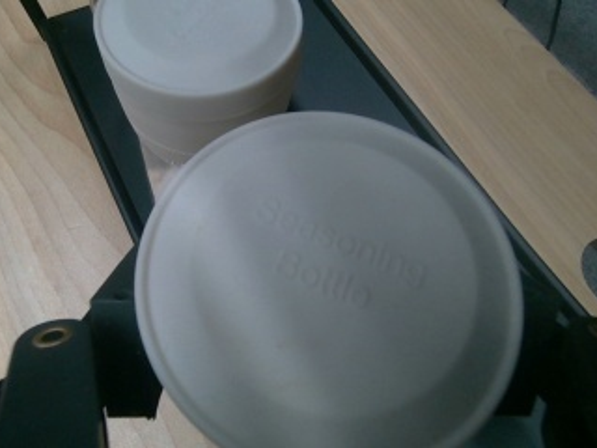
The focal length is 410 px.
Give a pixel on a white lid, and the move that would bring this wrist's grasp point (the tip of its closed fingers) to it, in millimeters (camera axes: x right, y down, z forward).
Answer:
[329,280], offset (7, 3, -42)

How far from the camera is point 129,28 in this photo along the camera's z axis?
9.7 cm

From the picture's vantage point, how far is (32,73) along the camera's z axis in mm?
256

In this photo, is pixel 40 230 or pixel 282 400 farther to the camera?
pixel 40 230

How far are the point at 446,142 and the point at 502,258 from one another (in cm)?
20.3

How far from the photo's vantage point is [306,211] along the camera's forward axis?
0.07 metres

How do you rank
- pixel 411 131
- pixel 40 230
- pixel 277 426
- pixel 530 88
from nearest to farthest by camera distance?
1. pixel 277 426
2. pixel 40 230
3. pixel 411 131
4. pixel 530 88

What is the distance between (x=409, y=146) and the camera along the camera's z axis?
0.08m

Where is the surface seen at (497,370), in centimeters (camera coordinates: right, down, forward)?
(3.2, 2.3, 6.8)

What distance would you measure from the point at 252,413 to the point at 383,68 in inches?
10.29

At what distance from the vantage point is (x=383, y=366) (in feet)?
0.22

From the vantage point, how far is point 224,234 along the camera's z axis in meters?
0.07

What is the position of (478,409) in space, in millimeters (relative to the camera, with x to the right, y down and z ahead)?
(28, 29, 65)

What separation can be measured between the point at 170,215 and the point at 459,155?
0.786 feet

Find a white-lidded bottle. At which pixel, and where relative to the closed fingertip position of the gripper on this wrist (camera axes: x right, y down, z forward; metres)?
(200,43), offset (-0.023, -0.051, -0.015)

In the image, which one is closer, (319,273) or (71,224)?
(319,273)

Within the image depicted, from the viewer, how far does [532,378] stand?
0.08 m

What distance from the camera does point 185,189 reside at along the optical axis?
76 mm
